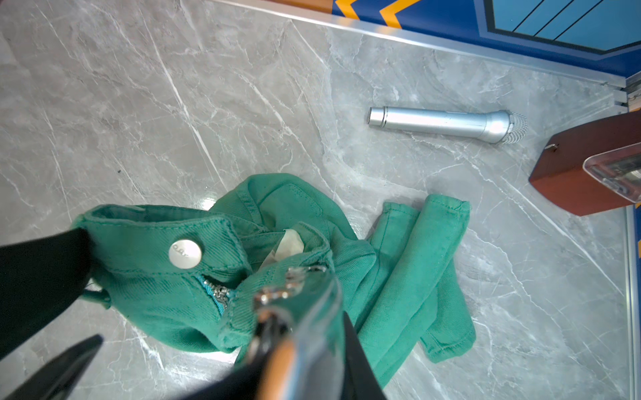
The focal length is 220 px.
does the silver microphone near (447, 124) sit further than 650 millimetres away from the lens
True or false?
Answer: false
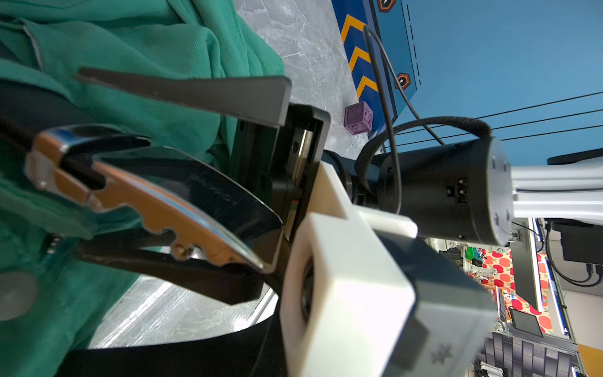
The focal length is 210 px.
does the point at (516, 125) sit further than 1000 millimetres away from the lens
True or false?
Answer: false
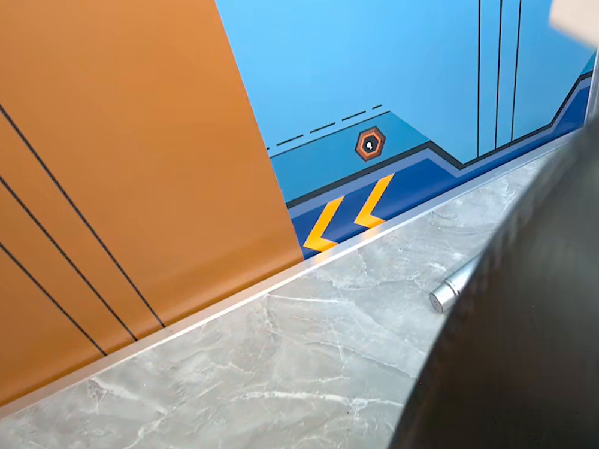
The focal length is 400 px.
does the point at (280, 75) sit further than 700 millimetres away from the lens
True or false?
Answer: false
